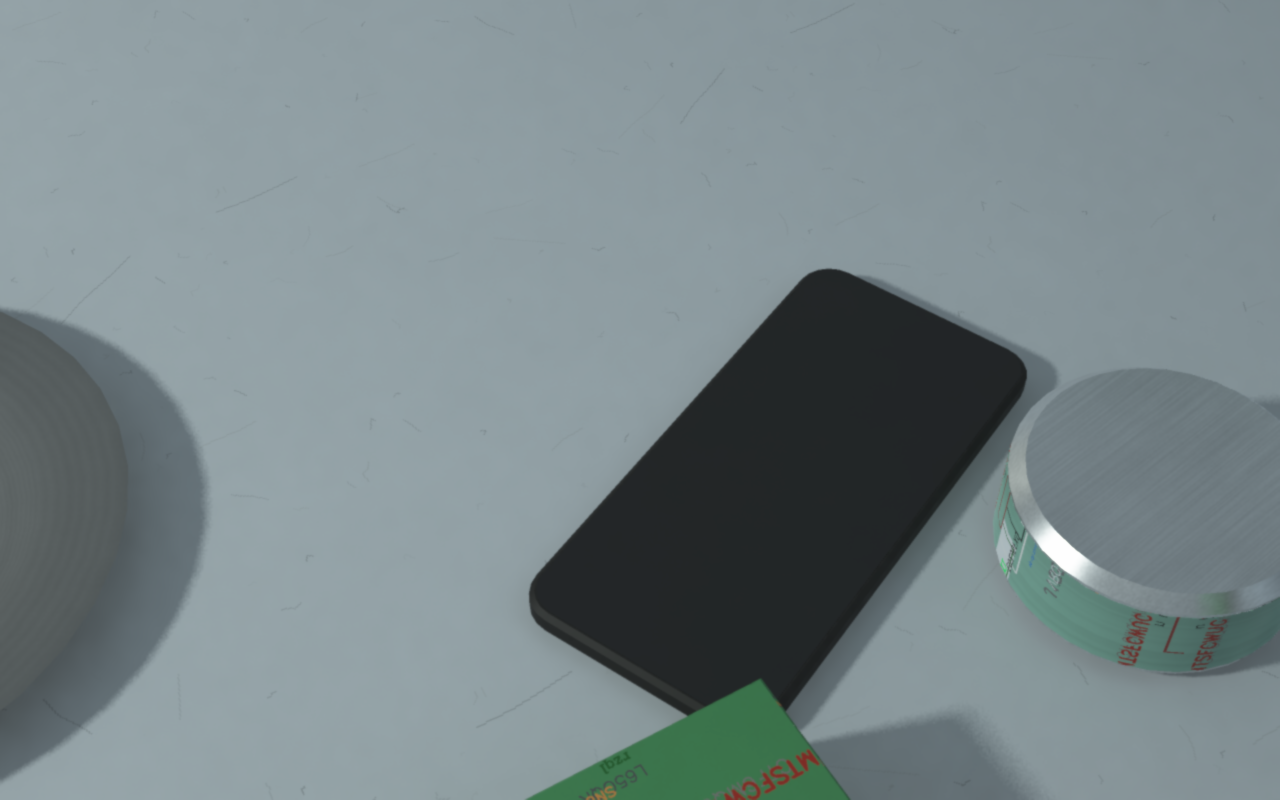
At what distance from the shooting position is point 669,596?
512 millimetres

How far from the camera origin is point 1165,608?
48.3 cm

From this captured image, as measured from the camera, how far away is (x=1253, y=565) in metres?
0.49

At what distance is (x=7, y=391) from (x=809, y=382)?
0.772 ft

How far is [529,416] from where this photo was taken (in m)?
0.56

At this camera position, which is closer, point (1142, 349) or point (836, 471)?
point (836, 471)

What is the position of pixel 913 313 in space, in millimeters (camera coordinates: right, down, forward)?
(84, -27, 582)

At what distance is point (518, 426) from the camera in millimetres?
561

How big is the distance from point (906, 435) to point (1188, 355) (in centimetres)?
10.0

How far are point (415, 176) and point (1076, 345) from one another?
0.22m

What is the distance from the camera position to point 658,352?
1.907ft

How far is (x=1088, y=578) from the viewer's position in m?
0.49

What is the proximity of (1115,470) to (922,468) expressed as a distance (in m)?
0.06

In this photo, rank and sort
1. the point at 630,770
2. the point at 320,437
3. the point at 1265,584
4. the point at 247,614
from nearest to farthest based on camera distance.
the point at 630,770 → the point at 1265,584 → the point at 247,614 → the point at 320,437

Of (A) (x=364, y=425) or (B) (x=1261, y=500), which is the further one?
(A) (x=364, y=425)

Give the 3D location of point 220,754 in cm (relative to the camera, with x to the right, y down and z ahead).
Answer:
(-10.8, 9.1, 48.8)

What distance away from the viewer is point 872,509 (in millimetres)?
532
